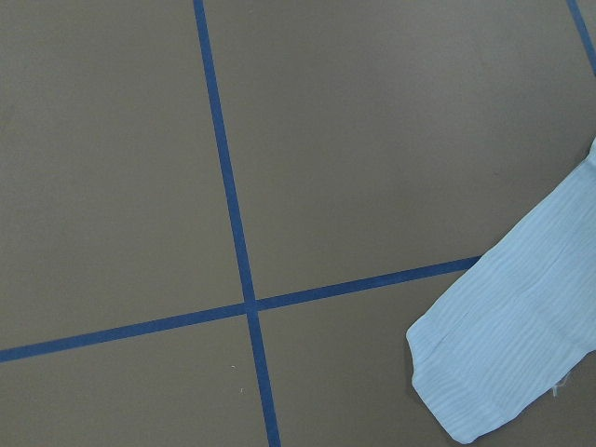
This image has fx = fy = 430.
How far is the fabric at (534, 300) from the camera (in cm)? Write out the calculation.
Physical span ≈ 12.4 cm
Endpoints: (487, 253), (587, 352)
Span in the image = √((587 − 487)² + (352 − 253)²) = 141 px
Distance from the camera = focal length × physical span ÷ span in the image = 430 × 12.4 ÷ 141 = 37.8 cm
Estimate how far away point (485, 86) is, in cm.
44.2
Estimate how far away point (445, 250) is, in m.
0.404
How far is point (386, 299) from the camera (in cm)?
39.2
